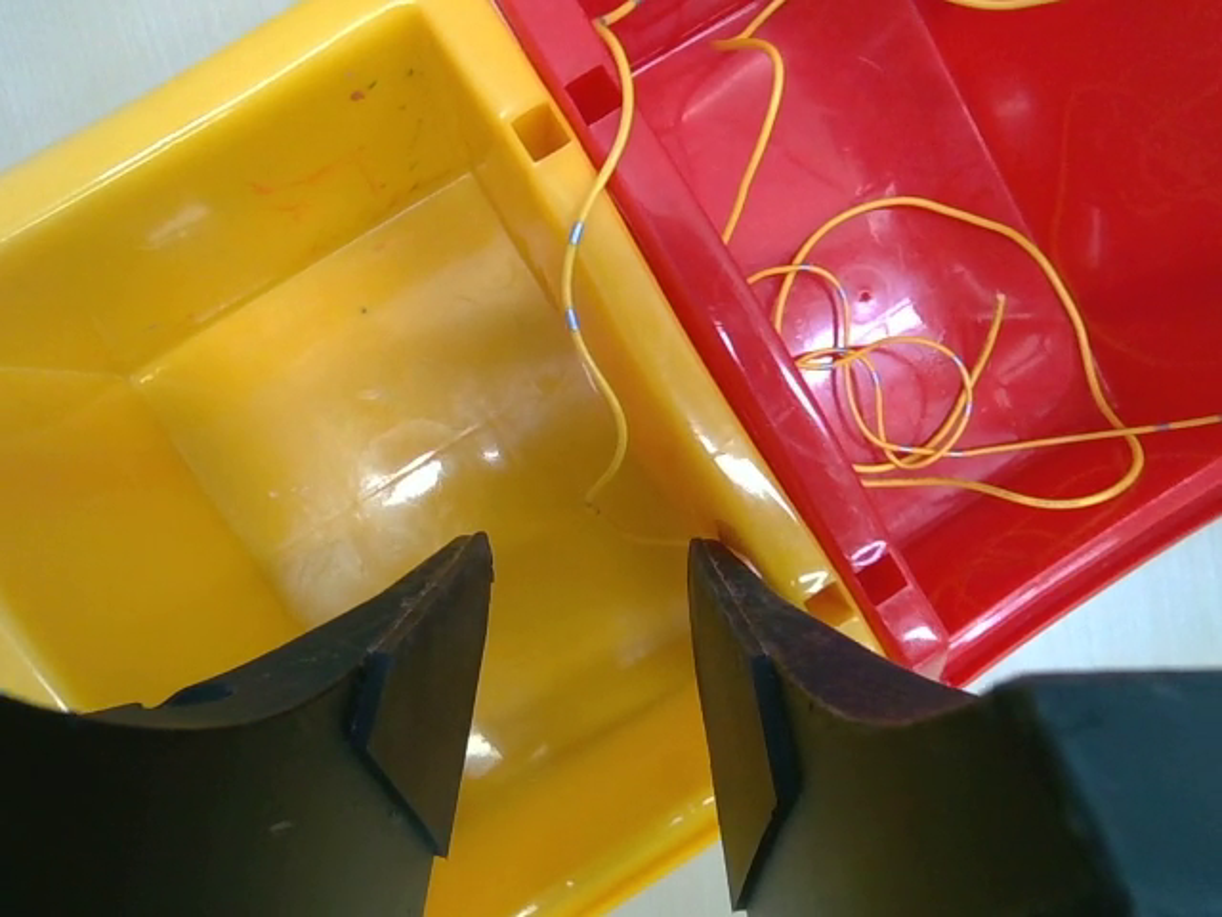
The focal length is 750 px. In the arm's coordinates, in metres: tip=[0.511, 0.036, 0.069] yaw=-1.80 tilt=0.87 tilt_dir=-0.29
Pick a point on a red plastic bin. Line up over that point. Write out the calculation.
Red plastic bin: pixel (1062, 119)
Where the gripper would land: (582, 527)
Error right in the picture ≈ 0.110 m
Error up in the picture ≈ 0.095 m
Picture right, in the arm's axes = (cos(yaw), sin(yaw)) = (cos(-1.80), sin(-1.80)) = (-0.227, -0.974)
Picture up, in the arm's axes = (-sin(yaw), cos(yaw)) = (0.974, -0.227)
Move = error right × picture right + error up × picture up = 0.110 × (-0.227, -0.974) + 0.095 × (0.974, -0.227) = (0.068, -0.129) m
Target = tip + move = (0.511, 0.036) + (0.068, -0.129) = (0.579, -0.093) m
Length of the move = √(0.068² + (-0.129)²) = 0.146 m
Lined up to begin with (within 0.02 m)? 0.146 ≥ 0.02, so no
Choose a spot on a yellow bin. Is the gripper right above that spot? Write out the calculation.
Yellow bin: pixel (291, 363)
Where the gripper would land: (582, 527)
Error right in the picture ≈ -0.071 m
Error up in the picture ≈ 0.042 m
Picture right, in the arm's axes = (cos(yaw), sin(yaw)) = (cos(-1.80), sin(-1.80)) = (-0.227, -0.974)
Picture up, in the arm's axes = (-sin(yaw), cos(yaw)) = (0.974, -0.227)
Move = error right × picture right + error up × picture up = -0.071 × (-0.227, -0.974) + 0.042 × (0.974, -0.227) = (0.057, 0.060) m
Target = tip + move = (0.511, 0.036) + (0.057, 0.060) = (0.568, 0.096) m
Length of the move = √(0.057² + 0.060²) = 0.083 m
Lined up (within 0.02 m)? 0.083 ≥ 0.02, so no
